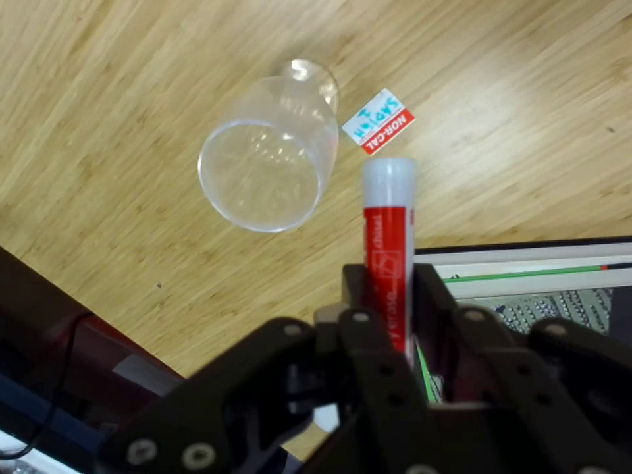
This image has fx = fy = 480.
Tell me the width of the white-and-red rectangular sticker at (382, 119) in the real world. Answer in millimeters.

Best guess: 50 millimeters.

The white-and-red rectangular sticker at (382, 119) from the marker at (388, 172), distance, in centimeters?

Roughly 26.6 centimeters in a straight line.

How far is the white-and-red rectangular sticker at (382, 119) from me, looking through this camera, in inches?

That's 16.1 inches.

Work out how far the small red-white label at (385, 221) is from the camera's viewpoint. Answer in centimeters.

The camera is 15.7 centimeters from the small red-white label at (385, 221).

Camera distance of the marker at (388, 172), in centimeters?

15.7 centimeters.

